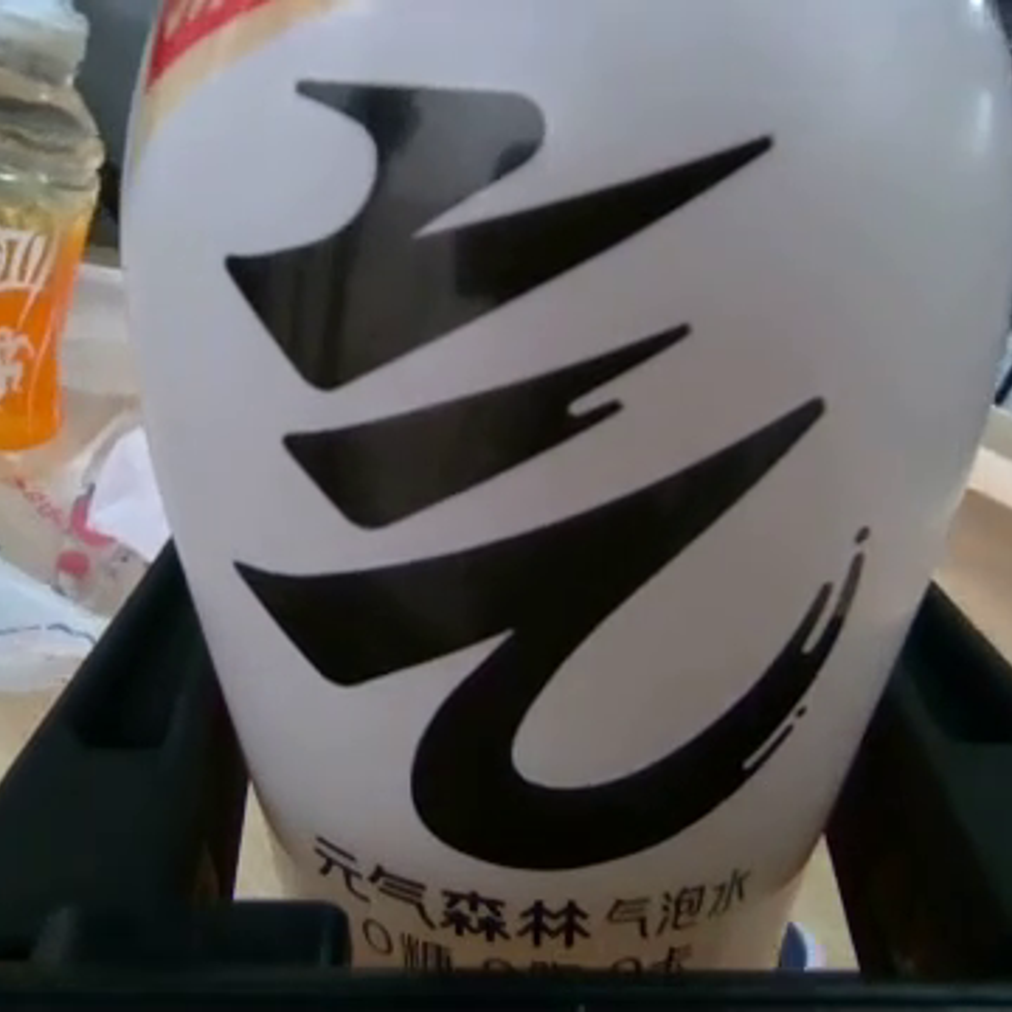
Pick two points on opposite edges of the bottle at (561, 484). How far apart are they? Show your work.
Real size: about 6.2 cm
Opposite edges: (161, 484), (962, 484)
Size in pixels = 962 - 161 = 801 px
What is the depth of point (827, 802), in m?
0.086
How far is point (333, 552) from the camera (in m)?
0.066
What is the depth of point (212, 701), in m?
0.086
